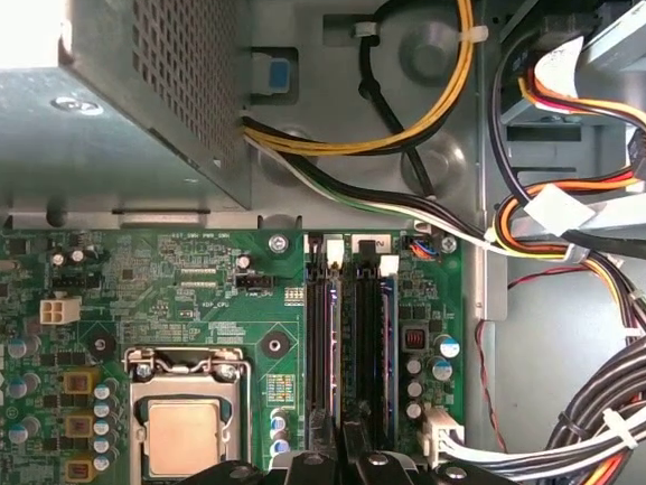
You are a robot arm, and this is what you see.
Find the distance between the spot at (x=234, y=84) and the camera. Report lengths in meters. It's about 0.160 meters away.
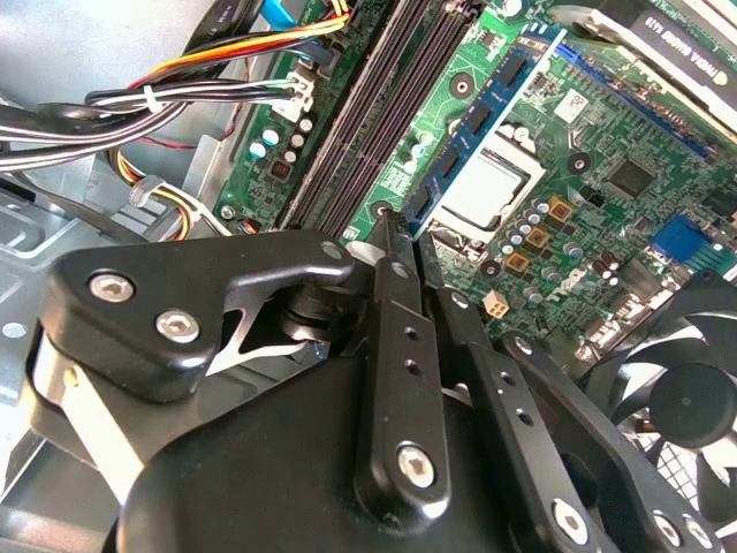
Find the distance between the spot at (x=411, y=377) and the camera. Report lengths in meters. It's about 0.084 meters away.
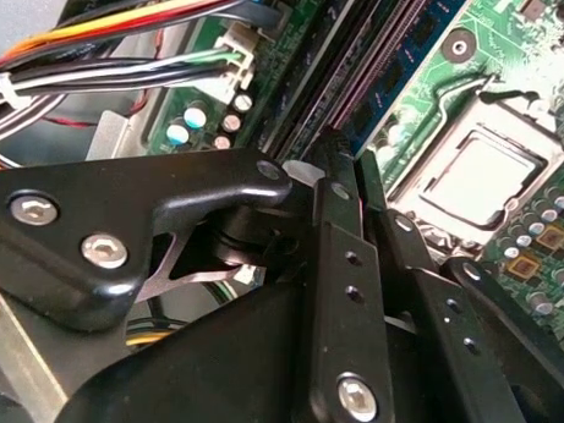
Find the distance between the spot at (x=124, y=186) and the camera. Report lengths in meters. It's about 0.090 meters away.
